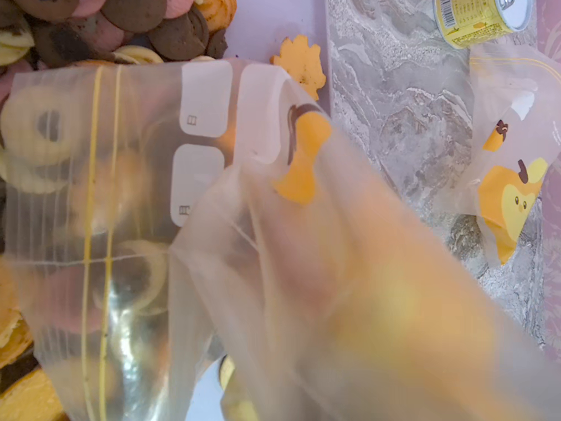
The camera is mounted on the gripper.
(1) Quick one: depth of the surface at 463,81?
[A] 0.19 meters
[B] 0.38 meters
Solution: B
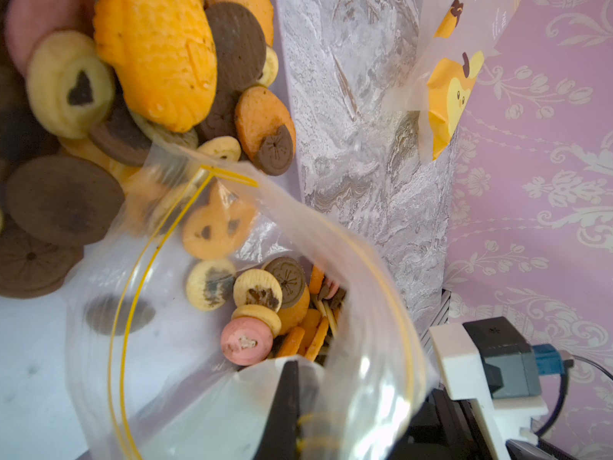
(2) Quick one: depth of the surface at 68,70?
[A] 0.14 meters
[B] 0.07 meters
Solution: B
